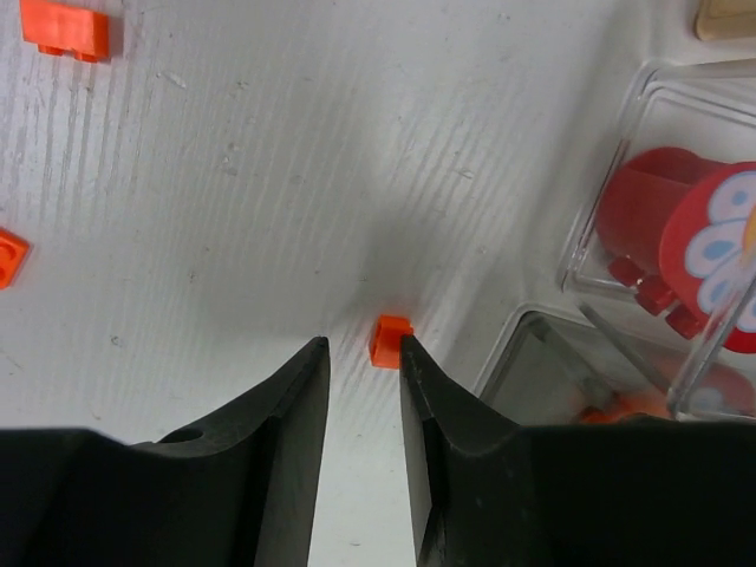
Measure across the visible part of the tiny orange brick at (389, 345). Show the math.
Real size ≈ 1.8 cm
Endpoints: (384, 368), (396, 316)
Apparent size = √((396 − 384)² + (368 − 316)²) = 53 px
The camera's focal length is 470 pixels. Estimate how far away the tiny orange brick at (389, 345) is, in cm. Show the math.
Depth = focal length × real size ÷ apparent size = 470 × 1.8 ÷ 53 = 16.0 cm
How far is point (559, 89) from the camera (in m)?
0.13
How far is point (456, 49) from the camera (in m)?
0.13
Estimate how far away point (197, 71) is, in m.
0.12
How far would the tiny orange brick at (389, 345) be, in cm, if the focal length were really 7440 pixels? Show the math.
Depth = focal length × real size ÷ apparent size = 7440 × 1.8 ÷ 53 = 252.7 cm
